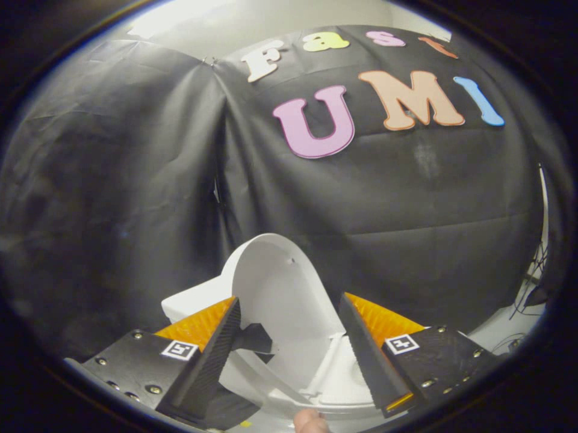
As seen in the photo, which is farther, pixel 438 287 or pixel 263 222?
pixel 263 222

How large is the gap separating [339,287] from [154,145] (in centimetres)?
94.7

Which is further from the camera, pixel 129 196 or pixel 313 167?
pixel 313 167

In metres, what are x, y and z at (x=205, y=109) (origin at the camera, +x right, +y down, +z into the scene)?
(-0.378, -0.564, 0.718)

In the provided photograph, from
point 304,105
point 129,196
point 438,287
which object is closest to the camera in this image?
point 129,196

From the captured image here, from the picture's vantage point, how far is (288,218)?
2.658 ft

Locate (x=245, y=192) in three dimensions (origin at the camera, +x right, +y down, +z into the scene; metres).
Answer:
(-0.184, -0.119, 0.813)

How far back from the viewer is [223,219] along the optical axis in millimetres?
778

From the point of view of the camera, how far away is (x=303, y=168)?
76.9 cm

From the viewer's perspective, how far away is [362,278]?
68.8cm

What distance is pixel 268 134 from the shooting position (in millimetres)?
817

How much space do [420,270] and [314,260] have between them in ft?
1.392

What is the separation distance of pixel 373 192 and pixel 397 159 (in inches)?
6.66

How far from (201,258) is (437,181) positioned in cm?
88.1

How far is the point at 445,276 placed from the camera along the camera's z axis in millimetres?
524

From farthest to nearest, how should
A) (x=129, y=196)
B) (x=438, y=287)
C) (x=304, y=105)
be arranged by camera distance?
(x=304, y=105) → (x=438, y=287) → (x=129, y=196)

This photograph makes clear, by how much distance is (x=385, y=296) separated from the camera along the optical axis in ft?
2.118

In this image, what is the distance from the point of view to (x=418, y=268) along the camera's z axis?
22.83 inches

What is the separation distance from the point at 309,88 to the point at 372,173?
0.518 m

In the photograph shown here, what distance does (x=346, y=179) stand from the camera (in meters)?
0.696

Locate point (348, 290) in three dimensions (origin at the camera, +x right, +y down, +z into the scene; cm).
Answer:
(24.2, 33.8, 71.7)

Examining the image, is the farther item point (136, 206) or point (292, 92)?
point (292, 92)

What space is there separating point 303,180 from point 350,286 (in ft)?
1.717
